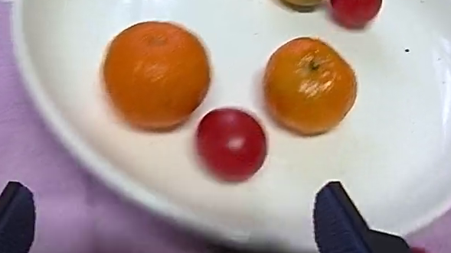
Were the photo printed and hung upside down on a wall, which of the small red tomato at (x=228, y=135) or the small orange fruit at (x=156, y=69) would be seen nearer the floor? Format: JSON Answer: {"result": "the small orange fruit"}
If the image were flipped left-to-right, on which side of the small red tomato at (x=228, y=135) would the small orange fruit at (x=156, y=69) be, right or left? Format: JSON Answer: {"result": "right"}
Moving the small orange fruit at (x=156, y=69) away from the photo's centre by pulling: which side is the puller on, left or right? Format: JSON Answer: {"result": "left"}
